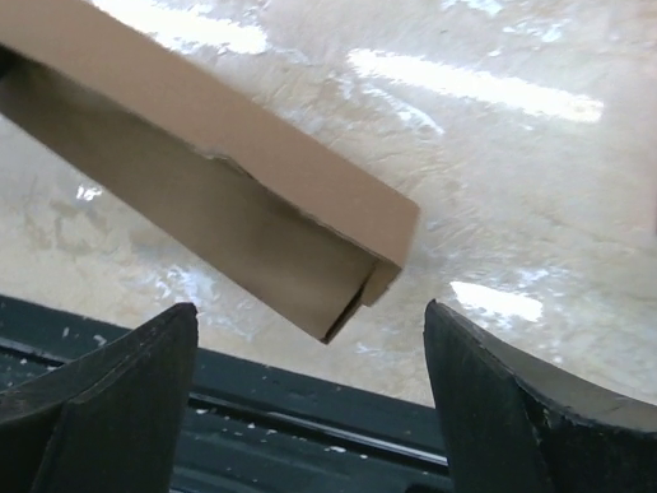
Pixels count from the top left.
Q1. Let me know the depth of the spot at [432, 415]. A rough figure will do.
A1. about 12 inches

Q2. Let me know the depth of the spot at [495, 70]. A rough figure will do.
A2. about 10 inches

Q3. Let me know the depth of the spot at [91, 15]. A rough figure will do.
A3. about 7 inches

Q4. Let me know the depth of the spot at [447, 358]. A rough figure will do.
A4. about 5 inches

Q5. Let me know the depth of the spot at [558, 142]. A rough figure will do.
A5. about 10 inches

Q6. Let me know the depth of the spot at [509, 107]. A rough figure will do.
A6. about 10 inches

